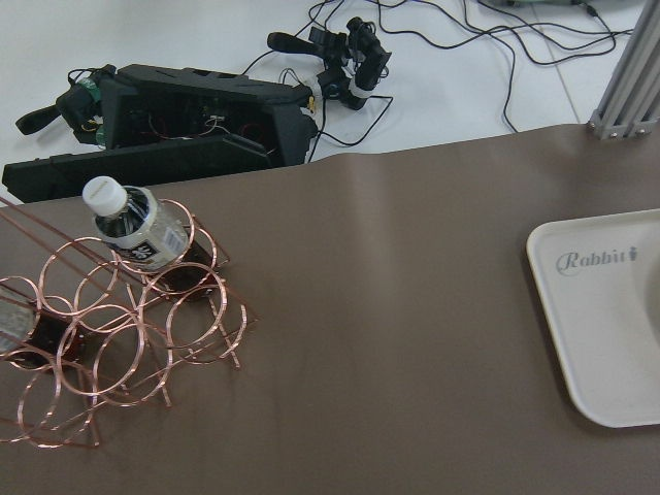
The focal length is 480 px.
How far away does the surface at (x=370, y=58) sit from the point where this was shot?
27.5 in
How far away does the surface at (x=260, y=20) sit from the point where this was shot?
36.2 in
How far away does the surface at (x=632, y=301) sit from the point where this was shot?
19.9 in
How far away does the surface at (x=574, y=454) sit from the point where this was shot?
18.7 in
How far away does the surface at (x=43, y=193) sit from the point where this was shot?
28.4 in
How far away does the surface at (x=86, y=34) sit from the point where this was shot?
38.9 in
